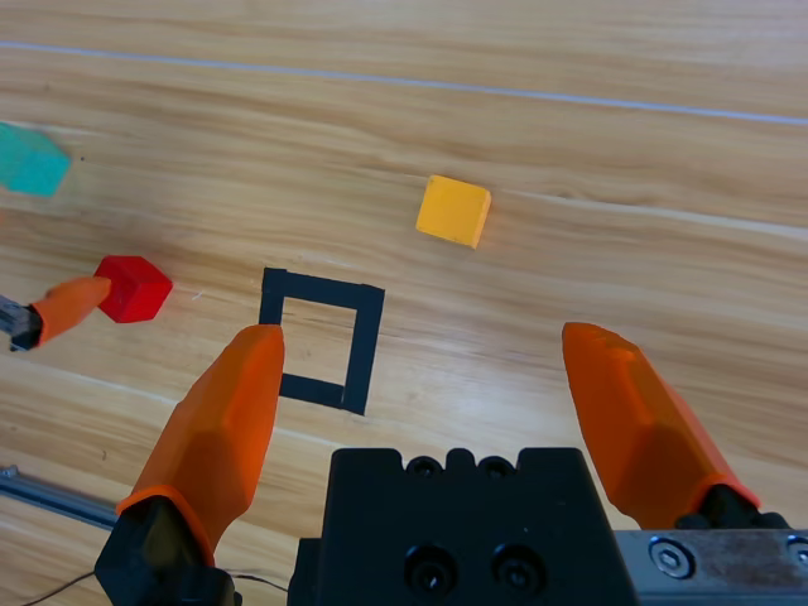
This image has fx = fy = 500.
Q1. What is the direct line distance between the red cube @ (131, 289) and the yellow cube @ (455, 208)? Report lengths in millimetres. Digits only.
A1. 258

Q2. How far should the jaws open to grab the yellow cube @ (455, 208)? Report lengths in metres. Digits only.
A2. 0.043

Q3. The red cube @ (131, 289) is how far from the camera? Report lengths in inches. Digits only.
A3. 15.1

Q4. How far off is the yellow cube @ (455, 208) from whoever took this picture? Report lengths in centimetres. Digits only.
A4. 32.6

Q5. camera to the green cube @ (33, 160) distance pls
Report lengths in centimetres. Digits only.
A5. 40.6

